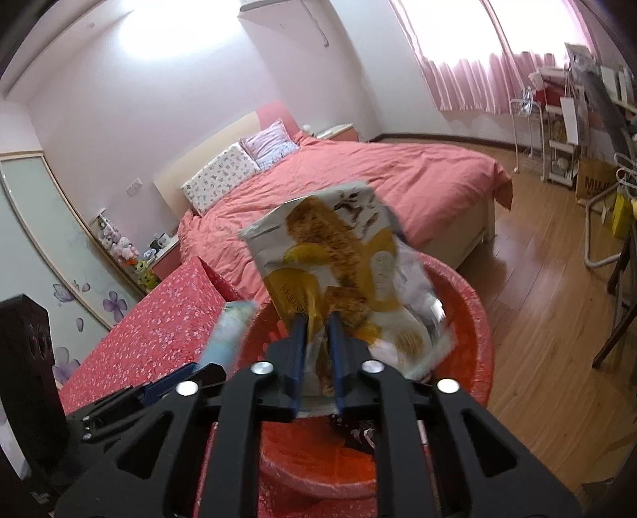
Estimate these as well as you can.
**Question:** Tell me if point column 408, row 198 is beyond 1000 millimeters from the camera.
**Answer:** No.

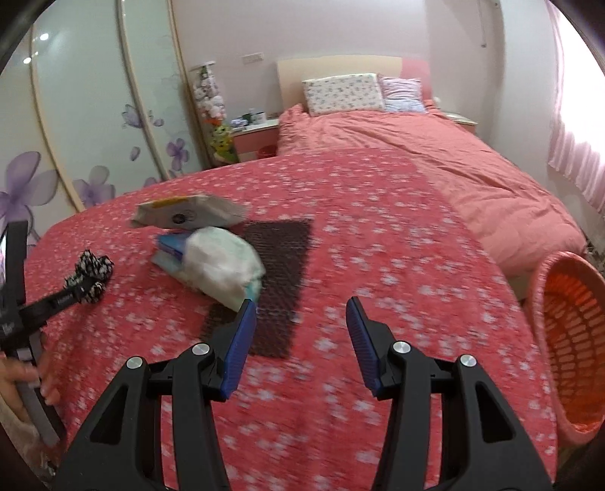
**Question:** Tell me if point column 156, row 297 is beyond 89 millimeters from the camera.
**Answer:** Yes.

